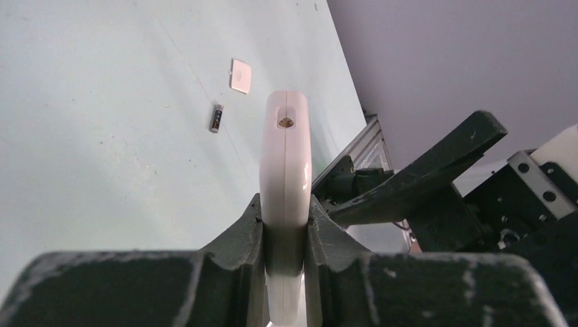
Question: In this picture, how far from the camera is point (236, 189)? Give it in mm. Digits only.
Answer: 449

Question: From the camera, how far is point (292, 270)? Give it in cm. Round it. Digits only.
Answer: 11

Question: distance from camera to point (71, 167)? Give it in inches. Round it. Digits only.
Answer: 12

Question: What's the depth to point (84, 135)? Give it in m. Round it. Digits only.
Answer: 0.31

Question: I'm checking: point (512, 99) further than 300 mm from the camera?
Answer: Yep.

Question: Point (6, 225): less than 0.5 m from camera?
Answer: Yep.

